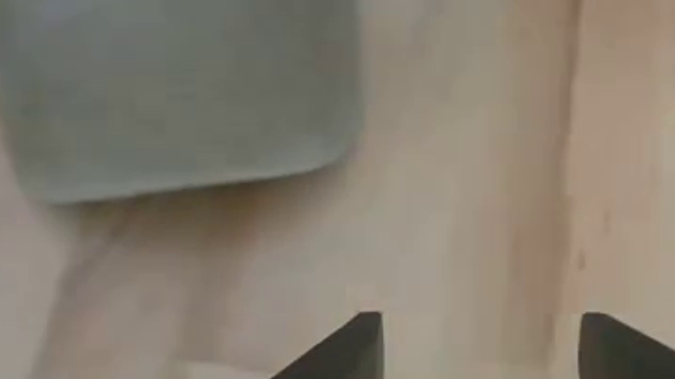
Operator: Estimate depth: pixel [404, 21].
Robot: Somewhere near 27.7 cm.
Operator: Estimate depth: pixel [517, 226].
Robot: Somewhere near 24.4 cm.
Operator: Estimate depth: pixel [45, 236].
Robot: Somewhere near 23.9 cm.
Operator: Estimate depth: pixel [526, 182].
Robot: Somewhere near 25.1 cm.
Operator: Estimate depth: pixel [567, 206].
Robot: Somewhere near 24.8 cm.
